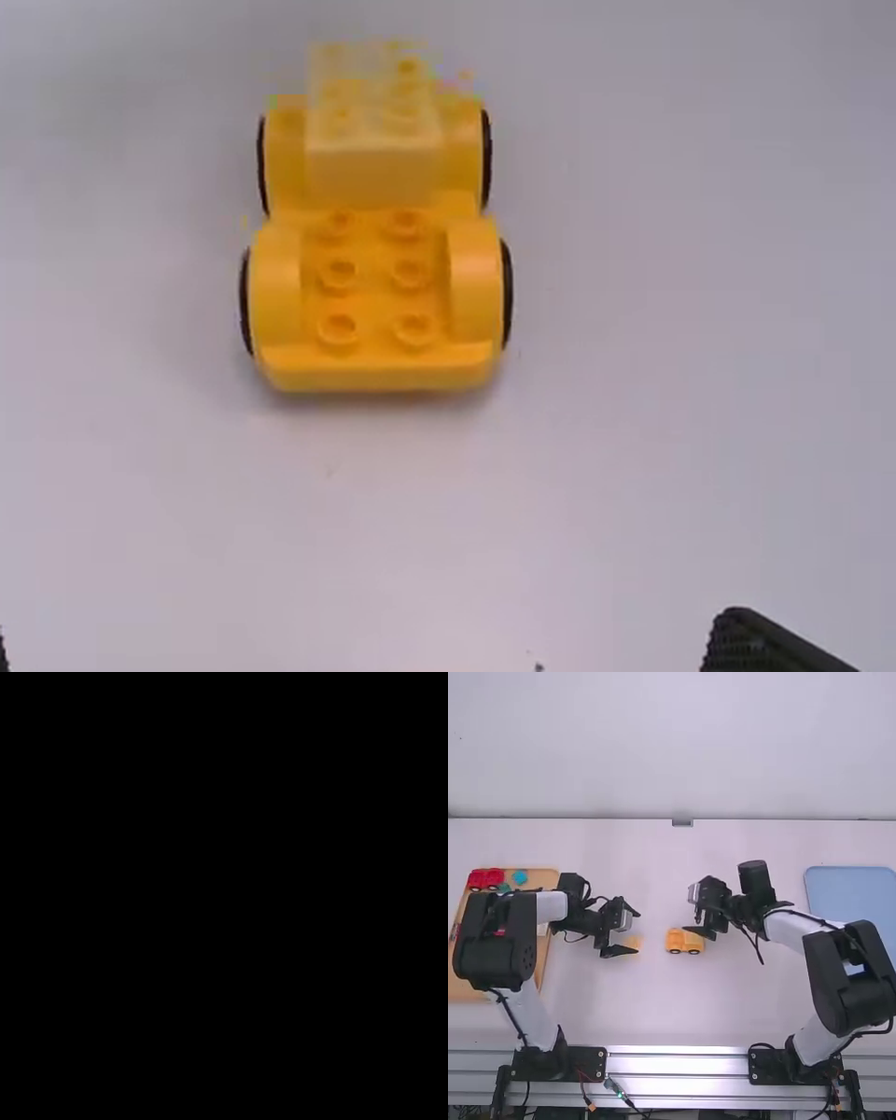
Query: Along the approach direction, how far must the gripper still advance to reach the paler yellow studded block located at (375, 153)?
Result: 0.11 m
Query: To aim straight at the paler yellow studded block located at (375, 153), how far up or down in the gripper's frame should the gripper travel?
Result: up 0.05 m
